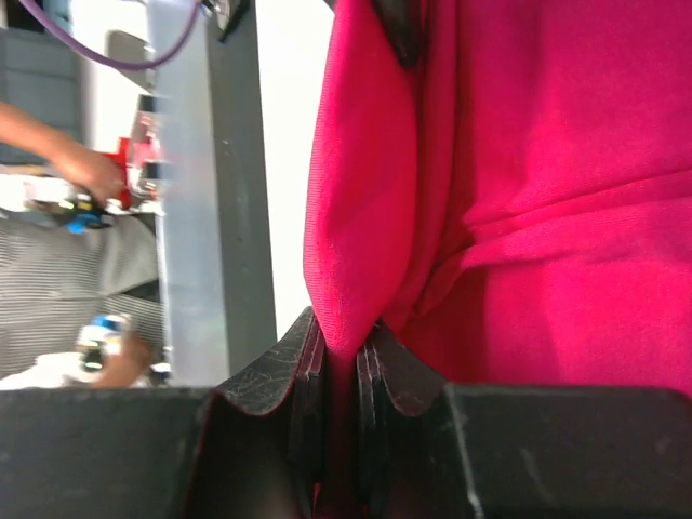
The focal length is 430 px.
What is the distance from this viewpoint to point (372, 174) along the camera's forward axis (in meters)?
0.119

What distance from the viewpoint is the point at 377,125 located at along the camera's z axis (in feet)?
0.403

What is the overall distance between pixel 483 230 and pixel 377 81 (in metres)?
0.056

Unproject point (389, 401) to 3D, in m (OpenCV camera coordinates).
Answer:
(0.007, 0.023, 0.067)

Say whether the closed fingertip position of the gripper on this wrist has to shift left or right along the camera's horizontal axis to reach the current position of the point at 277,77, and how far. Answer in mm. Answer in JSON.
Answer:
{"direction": "left", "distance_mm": 42}

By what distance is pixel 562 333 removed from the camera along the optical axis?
0.116 m

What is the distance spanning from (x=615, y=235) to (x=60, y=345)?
1.110 m

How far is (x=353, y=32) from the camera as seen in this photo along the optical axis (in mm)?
115

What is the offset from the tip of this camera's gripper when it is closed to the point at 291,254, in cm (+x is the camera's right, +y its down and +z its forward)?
(-3.1, -2.1, 12.6)

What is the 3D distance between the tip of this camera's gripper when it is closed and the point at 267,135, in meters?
0.192

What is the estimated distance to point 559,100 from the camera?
0.112 metres

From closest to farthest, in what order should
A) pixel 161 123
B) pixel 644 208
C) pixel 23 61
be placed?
pixel 644 208 < pixel 161 123 < pixel 23 61

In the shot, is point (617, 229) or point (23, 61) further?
point (23, 61)

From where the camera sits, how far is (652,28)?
9.3cm

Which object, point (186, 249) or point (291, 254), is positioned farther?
point (186, 249)

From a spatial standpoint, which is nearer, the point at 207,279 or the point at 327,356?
the point at 327,356

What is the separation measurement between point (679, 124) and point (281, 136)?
22.8cm

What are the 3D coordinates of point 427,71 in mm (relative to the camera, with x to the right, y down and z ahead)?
(28, -62, 142)

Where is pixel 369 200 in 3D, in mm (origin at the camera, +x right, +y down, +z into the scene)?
(7, -16, 118)

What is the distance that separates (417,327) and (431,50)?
0.095 metres

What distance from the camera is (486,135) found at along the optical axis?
0.439 feet

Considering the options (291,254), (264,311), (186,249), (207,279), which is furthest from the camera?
(186,249)

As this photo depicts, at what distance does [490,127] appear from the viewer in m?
0.132

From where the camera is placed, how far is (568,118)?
0.110 metres

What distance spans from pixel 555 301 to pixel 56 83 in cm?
243.2

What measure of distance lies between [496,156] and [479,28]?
0.133ft

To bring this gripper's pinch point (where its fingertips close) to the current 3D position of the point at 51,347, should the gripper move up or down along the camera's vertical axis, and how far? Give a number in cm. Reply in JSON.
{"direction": "down", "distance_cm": 17.9}
